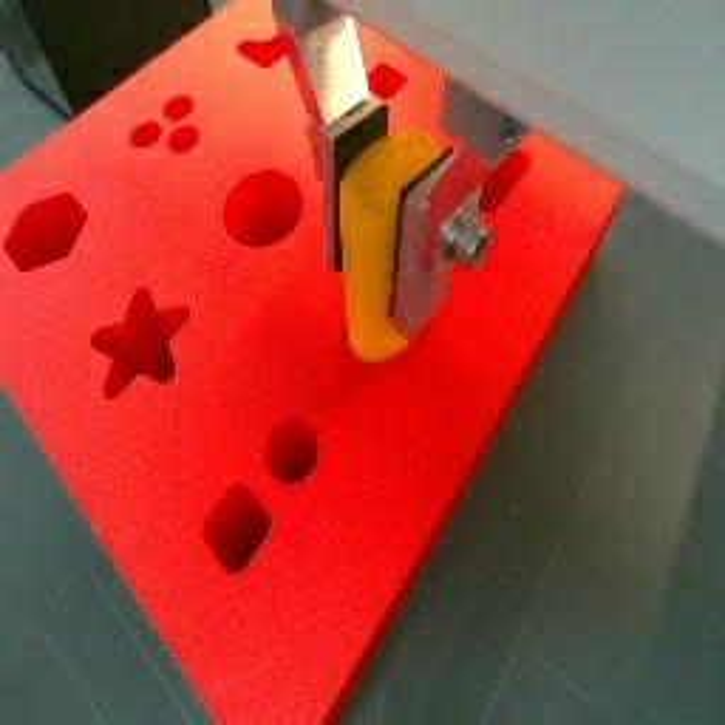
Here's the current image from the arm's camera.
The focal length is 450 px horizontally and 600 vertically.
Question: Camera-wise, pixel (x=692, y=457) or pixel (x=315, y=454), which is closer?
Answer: pixel (x=315, y=454)

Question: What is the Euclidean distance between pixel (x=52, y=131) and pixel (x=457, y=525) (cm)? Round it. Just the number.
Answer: 33

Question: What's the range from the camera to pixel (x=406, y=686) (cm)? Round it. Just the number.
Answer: 16

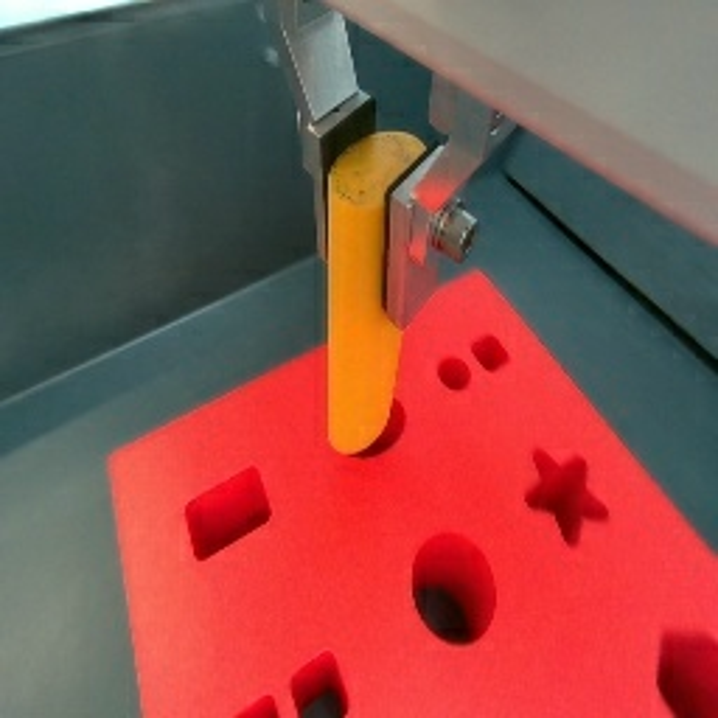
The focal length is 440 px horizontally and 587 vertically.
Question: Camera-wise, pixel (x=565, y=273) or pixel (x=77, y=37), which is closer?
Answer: pixel (x=77, y=37)

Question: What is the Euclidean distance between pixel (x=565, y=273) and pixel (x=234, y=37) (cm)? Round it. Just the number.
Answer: 28

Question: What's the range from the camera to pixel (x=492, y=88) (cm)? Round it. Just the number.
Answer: 7

